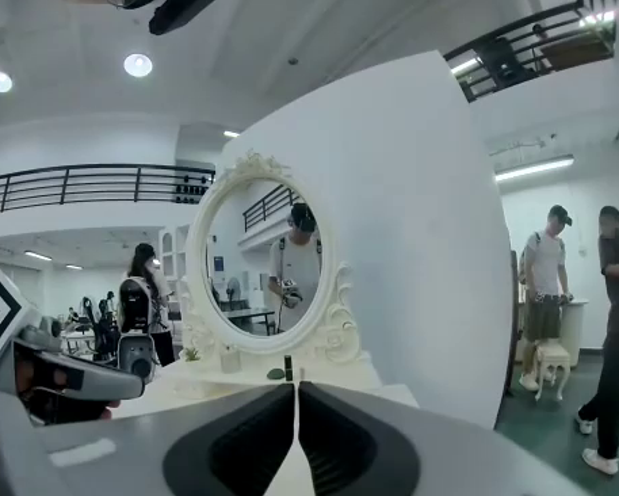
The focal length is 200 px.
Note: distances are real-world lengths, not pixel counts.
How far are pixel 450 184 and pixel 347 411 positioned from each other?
0.806 meters

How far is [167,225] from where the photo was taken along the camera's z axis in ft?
11.224

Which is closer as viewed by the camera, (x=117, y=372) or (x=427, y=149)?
(x=117, y=372)

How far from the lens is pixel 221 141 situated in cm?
472.5

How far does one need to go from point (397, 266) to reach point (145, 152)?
5.106 m

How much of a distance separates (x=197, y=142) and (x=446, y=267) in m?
5.528

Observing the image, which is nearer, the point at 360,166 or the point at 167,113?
the point at 360,166

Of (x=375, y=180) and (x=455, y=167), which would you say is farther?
(x=375, y=180)

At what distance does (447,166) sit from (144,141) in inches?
208.43

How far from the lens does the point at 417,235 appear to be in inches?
28.34

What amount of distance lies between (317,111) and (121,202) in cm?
403.1

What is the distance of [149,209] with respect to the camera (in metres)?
3.330

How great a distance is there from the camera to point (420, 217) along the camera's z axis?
0.719 m

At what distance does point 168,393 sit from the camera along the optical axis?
51.8 centimetres

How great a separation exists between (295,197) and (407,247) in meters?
0.450

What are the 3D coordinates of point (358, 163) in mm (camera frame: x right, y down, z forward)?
(231, -405, 954)

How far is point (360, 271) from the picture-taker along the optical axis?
0.890 metres

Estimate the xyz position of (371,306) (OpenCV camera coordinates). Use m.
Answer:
(0.267, 0.244, 0.824)

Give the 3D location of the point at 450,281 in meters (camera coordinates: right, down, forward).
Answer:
(0.477, 0.097, 0.615)

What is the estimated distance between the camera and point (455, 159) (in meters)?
0.633

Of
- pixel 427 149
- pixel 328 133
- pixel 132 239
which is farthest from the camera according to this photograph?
pixel 132 239

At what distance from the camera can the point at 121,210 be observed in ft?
9.936

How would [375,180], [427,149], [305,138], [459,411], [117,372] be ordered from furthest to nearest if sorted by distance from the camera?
1. [305,138]
2. [375,180]
3. [427,149]
4. [459,411]
5. [117,372]
